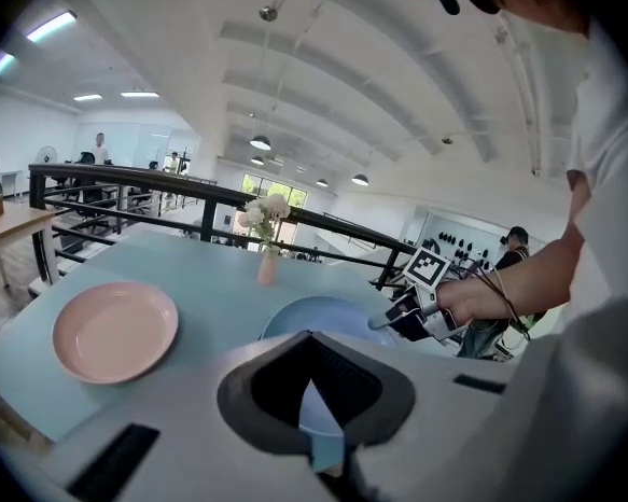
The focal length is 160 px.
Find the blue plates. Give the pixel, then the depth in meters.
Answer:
(326, 316), 0.329 meters

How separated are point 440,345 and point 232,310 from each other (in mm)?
727

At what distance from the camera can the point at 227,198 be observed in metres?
0.724

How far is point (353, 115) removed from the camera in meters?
3.410

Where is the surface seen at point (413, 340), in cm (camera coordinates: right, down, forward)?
(20.7, 18.6, 28.4)

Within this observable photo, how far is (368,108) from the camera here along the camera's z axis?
2.943m

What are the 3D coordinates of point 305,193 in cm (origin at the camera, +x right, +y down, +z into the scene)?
(-37.6, -260.2, 707.2)

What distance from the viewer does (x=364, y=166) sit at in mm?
5743

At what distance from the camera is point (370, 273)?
316.5 cm

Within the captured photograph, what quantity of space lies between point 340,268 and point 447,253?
5459mm

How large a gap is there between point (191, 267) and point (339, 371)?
1.868ft

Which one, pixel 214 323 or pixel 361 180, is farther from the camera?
pixel 361 180

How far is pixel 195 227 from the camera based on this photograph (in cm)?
72.8

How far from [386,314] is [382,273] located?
122.3 centimetres

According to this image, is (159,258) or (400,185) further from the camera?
(400,185)

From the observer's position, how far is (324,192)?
725.2 centimetres

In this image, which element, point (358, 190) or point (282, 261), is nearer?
point (282, 261)

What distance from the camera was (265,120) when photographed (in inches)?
167.46
